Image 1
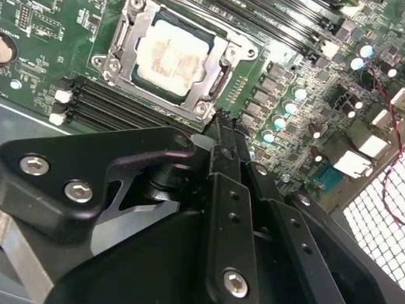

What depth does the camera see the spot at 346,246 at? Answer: 0.100 m
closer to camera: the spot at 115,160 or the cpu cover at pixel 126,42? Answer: the spot at 115,160
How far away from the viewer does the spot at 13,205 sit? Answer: 0.066 m
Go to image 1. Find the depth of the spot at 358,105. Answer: 0.214 m
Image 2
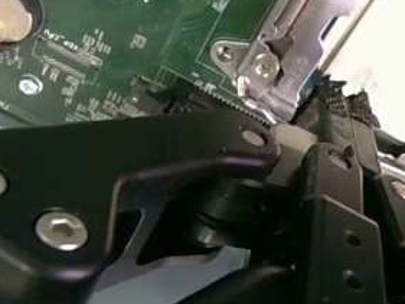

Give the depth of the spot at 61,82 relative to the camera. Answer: 0.203 m
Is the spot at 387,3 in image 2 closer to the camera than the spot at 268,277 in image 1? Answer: no
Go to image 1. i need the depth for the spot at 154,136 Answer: 0.104 m
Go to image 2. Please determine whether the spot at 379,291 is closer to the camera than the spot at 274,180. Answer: yes
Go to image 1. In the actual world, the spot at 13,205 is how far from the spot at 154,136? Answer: 0.048 m
